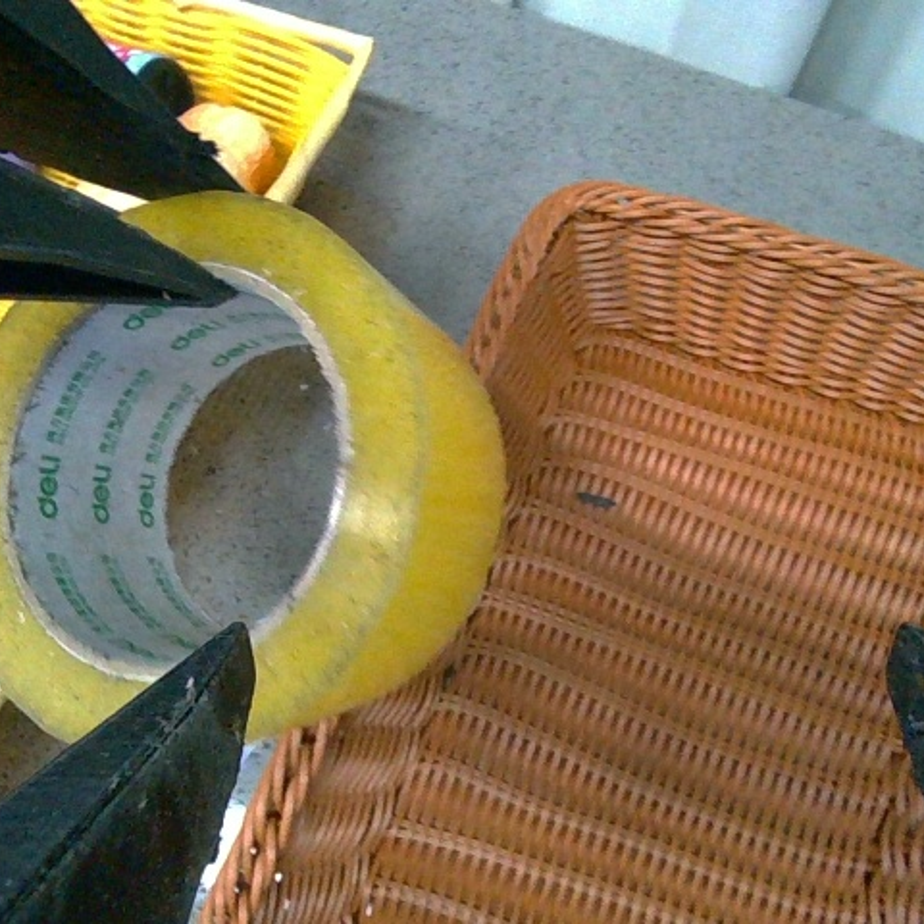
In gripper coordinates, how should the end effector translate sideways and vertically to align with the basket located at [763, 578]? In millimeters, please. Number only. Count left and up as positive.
(-98, -119)
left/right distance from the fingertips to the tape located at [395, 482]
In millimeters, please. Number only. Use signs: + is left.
+25
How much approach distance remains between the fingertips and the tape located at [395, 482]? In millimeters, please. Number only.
38
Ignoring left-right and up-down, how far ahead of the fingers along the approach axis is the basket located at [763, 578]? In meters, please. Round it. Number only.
0.17
